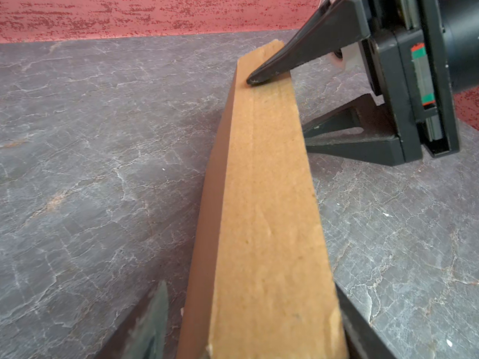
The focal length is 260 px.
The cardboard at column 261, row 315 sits 2.6 centimetres from the gripper's fingertips.
